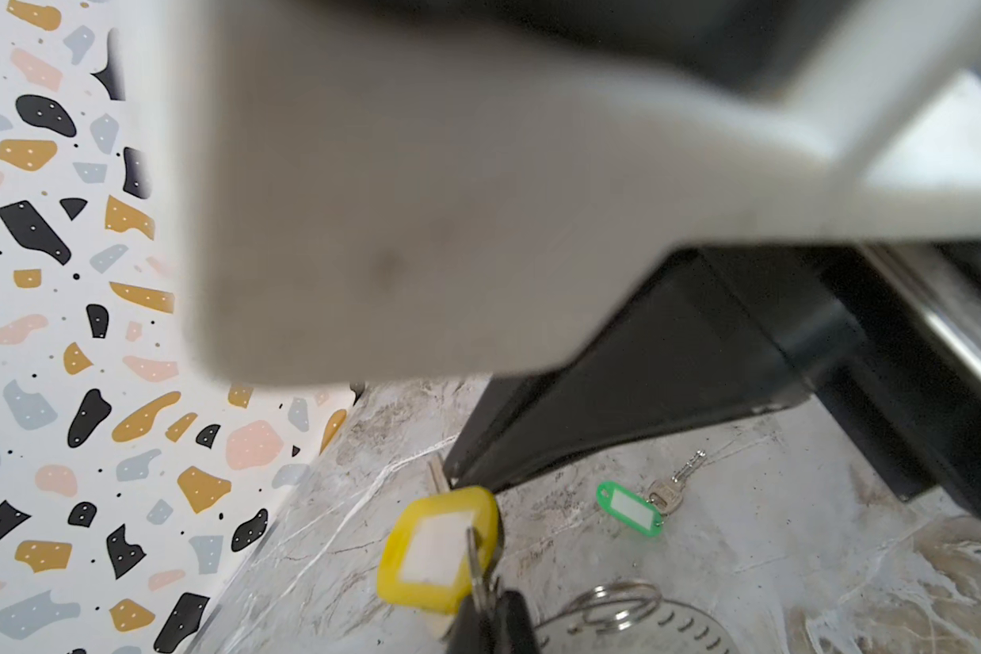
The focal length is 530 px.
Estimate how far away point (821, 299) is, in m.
0.070
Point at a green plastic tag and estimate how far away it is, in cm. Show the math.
Location: (620, 501)
Endpoints: (598, 490), (660, 526)
Size in the image = √((660 − 598)² + (526 − 490)²) = 72 px
Physical size ≈ 4.6 cm
Depth = focal length × physical size ÷ size in the image = 530 × 4.6 ÷ 72 = 33.9 cm
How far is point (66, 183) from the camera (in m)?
0.483
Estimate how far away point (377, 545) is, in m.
0.486
